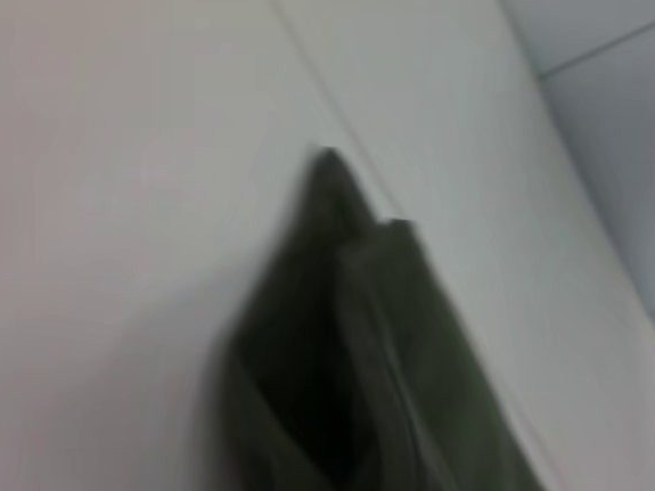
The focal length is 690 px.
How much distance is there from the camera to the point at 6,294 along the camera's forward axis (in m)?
0.154

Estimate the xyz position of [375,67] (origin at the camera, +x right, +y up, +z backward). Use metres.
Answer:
(0.029, 0.107, -0.420)

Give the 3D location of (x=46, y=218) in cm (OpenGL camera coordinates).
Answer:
(-6.9, 0.7, -17.1)

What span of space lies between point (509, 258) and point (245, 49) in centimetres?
30.7

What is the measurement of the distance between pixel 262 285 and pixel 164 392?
65 mm

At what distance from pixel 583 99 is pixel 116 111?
30.10 inches

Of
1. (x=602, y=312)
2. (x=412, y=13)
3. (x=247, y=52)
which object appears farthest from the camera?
(x=602, y=312)

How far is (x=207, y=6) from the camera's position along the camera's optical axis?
0.277 metres

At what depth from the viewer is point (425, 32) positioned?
549mm

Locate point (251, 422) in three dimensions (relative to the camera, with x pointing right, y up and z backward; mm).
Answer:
(-23, -53, -207)

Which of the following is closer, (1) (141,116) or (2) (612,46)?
(1) (141,116)

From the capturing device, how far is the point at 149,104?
22.3 centimetres

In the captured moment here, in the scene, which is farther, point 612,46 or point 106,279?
point 612,46

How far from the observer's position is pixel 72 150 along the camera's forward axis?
18.7 cm

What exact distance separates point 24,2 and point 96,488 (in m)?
0.129

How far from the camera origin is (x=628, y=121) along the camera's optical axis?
0.858 metres

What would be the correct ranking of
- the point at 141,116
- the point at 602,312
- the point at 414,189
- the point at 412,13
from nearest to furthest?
the point at 141,116, the point at 414,189, the point at 412,13, the point at 602,312

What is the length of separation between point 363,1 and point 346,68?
3.48 inches

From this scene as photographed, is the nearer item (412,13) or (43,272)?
(43,272)

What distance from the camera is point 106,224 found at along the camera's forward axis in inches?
7.38

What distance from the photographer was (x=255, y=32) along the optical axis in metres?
0.303

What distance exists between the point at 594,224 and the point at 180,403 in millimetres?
850

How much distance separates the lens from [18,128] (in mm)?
175
